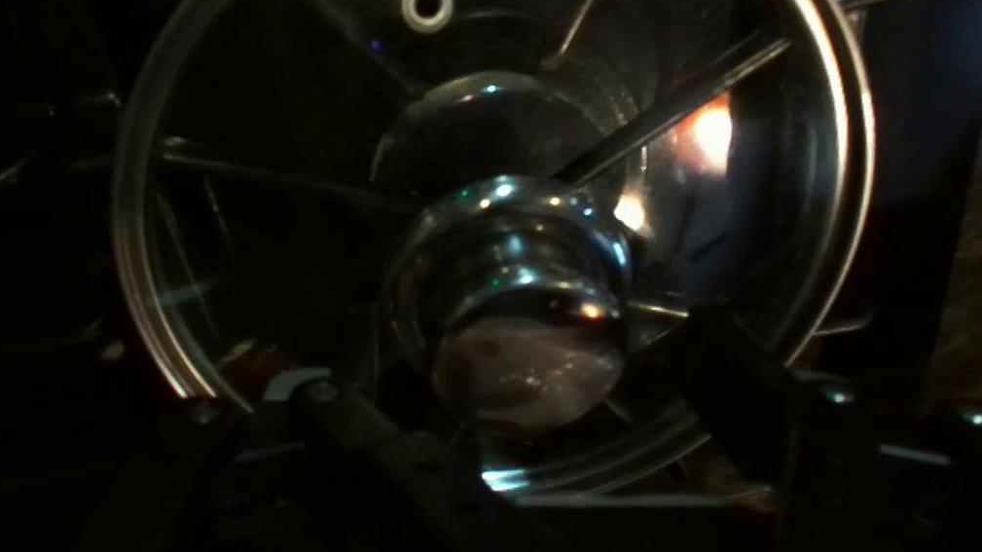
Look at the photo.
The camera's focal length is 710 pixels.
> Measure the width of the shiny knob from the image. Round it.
Approximately 6 centimeters.
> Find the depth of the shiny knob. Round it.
15 centimeters or so.
